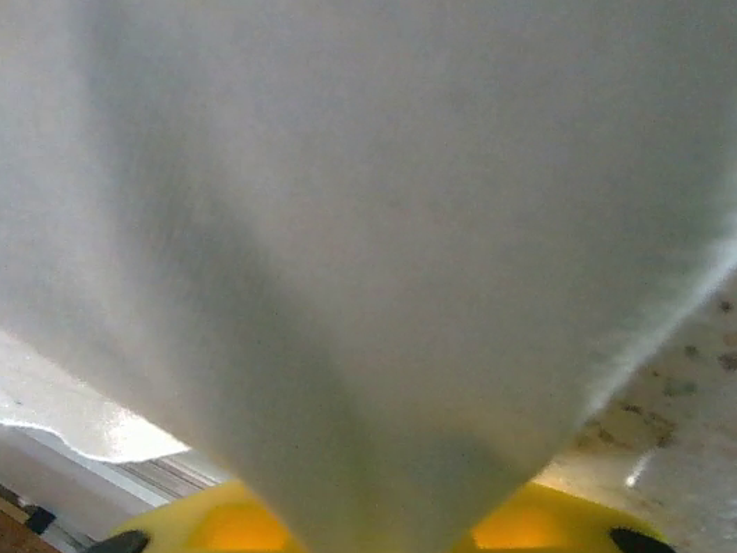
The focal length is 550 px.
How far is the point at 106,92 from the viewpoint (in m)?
0.064

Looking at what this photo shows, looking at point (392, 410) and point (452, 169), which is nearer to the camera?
point (452, 169)

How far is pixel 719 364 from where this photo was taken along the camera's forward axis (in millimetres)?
51

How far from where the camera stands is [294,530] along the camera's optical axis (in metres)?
0.065

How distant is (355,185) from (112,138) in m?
0.034

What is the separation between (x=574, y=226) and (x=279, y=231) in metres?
0.035

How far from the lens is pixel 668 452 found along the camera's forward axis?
62mm

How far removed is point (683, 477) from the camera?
0.211ft

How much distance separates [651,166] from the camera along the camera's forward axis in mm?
43

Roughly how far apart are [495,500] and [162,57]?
0.066 metres

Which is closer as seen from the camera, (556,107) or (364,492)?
(556,107)

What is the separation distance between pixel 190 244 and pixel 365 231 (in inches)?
1.14

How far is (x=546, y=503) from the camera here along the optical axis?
70 mm

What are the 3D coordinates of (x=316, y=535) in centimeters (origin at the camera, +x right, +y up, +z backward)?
(-0.6, -3.0, -6.4)

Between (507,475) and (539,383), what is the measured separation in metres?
0.018

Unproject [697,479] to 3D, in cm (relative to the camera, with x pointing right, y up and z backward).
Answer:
(3.9, -2.4, -6.4)

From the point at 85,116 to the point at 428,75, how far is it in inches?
1.84

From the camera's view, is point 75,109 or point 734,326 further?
point 75,109

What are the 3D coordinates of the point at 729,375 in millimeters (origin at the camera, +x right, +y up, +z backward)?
(34, -9, -51)

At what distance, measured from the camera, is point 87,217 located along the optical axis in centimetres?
8.4

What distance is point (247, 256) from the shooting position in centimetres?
7.3
